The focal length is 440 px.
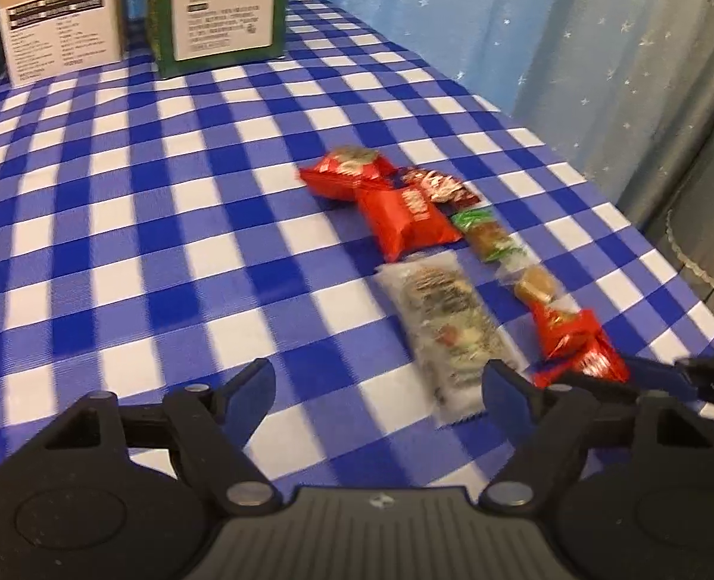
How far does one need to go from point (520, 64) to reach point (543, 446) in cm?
95.2

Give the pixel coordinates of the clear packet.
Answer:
[445, 322]

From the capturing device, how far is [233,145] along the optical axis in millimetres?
293

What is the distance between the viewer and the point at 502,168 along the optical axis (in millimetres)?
321

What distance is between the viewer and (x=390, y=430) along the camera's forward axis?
18.5 centimetres

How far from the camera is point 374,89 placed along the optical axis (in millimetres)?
369

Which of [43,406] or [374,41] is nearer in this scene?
[43,406]

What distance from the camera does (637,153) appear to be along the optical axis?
0.902 m

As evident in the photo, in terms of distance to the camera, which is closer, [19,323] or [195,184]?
[19,323]

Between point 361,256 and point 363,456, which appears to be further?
point 361,256

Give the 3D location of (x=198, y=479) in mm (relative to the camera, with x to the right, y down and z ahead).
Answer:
(-27, 32, 67)

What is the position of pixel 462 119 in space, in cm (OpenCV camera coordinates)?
(9.0, -14.7, 35.6)

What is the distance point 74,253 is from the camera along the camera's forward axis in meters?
0.218

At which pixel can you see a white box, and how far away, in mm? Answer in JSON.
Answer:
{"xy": [62, 24], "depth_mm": 313}

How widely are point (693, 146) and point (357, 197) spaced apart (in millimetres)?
1141

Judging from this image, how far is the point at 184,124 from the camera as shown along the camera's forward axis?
30.3 centimetres

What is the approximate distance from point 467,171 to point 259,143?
6.03 inches

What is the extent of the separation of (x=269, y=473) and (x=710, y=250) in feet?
3.815

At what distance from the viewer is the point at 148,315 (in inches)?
8.02
